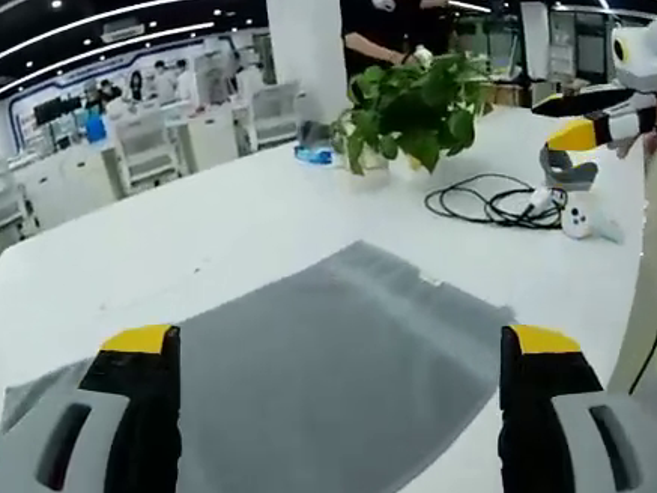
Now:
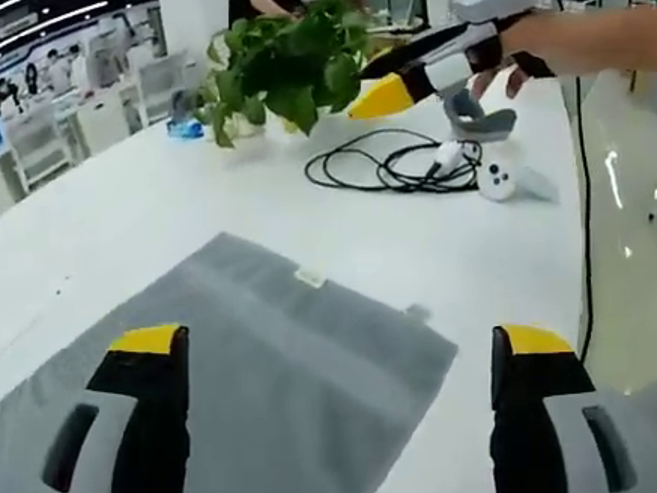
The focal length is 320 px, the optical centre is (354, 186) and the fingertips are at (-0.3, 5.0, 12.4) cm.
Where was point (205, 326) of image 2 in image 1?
[340, 307]
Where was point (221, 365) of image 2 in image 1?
[352, 337]
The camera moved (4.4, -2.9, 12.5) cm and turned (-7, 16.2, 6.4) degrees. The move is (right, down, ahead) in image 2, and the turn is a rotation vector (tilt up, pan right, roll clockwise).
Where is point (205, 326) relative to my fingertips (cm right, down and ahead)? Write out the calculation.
Same point in image 1: (340, 307)
Lens distortion: too large to triangulate
Depth by eye ~ 29.0 cm
Right of the camera ~ -15.8 cm
Down from the camera ~ 14.9 cm
From the fingertips = (right, down, depth) - fingertips = (-15.8, 14.9, 29.0) - (-0.3, 5.0, 12.4) = (-15.5, 9.9, 16.6) cm
Is that point where the fingertips would close? no
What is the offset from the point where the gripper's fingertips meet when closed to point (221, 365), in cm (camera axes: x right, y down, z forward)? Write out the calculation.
Same point in image 1: (352, 337)
Lens distortion: too large to triangulate
Depth by eye ~ 25.0 cm
Right of the camera ~ -12.6 cm
Down from the camera ~ 17.0 cm
From the fingertips = (right, down, depth) - fingertips = (-12.6, 17.0, 25.0) - (-0.3, 5.0, 12.4) = (-12.3, 12.0, 12.6) cm
Is that point where the fingertips would close? no
